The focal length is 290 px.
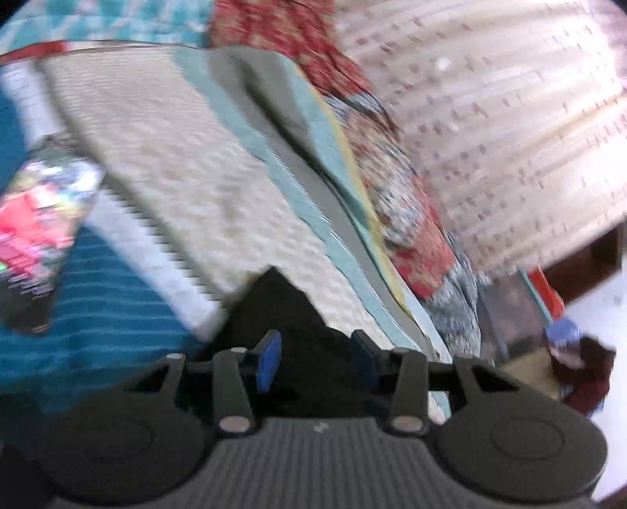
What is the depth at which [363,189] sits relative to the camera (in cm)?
67.1

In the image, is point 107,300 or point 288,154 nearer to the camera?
point 107,300

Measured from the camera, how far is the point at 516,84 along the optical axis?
0.924m

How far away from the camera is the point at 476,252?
1.464 metres

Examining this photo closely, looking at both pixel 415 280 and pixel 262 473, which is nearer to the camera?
pixel 262 473

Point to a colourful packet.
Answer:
(39, 219)

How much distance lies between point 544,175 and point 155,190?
5.440 ft

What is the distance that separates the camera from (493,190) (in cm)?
125.0

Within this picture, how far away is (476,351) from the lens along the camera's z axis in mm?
1008

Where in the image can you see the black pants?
(288, 313)

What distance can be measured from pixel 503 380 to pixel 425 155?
1338mm

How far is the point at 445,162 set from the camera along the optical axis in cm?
121.9

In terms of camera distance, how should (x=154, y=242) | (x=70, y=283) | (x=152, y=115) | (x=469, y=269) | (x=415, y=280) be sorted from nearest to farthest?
(x=70, y=283)
(x=154, y=242)
(x=152, y=115)
(x=415, y=280)
(x=469, y=269)

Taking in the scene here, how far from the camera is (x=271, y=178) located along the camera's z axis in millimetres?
442

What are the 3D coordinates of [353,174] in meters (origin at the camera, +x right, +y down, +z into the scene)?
(0.074, -0.221, 0.656)

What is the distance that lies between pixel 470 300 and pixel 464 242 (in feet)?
1.739

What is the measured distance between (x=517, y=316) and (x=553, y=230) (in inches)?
23.07

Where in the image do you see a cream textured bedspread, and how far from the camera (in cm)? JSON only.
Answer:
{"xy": [176, 156], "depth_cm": 26.5}

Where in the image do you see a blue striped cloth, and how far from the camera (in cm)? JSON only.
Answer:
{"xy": [98, 325], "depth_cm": 13.1}

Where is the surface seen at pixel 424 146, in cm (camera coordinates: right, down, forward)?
(46.5, -55.4, 118.9)

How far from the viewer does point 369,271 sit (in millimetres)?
639
